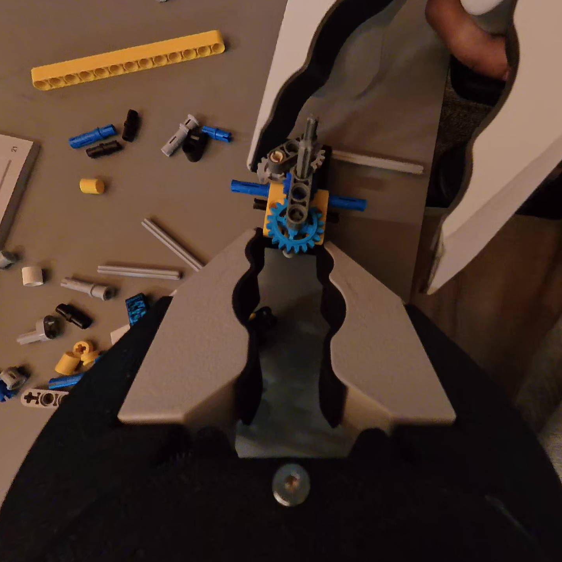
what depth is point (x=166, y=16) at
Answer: About 17.8 cm from the camera.
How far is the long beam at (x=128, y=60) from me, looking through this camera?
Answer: It's 16.7 cm away.
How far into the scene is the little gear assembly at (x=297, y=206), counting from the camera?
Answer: Around 11.2 cm.
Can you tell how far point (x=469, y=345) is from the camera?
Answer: Looks like 18.5 cm.
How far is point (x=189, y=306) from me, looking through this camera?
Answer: I'd say 9.4 cm.
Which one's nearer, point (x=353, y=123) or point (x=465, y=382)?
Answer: point (x=465, y=382)
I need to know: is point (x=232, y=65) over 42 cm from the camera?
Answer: Nope
